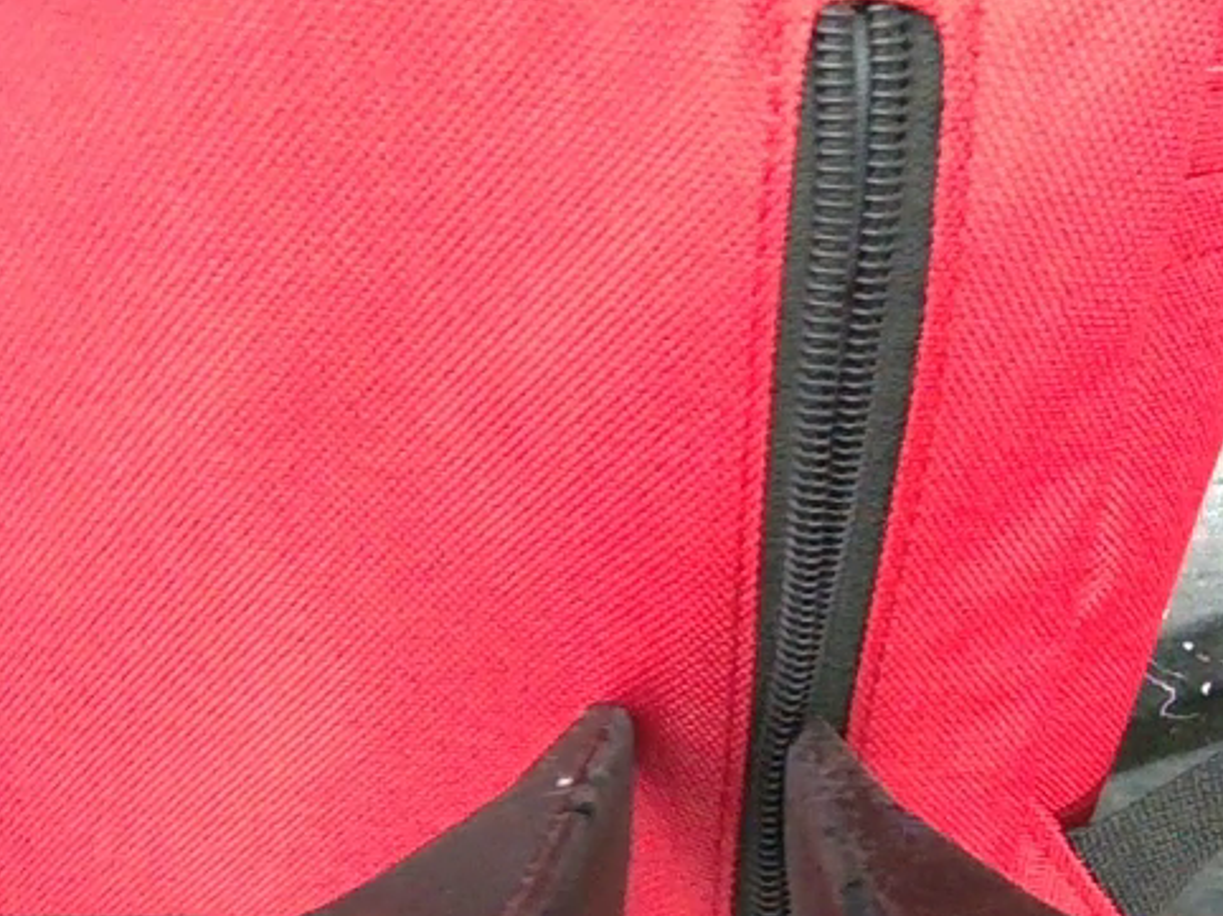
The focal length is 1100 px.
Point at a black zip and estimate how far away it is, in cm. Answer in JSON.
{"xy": [871, 105], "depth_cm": 10.4}
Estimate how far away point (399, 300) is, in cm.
12.0
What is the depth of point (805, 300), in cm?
11.2
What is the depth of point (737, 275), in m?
0.114
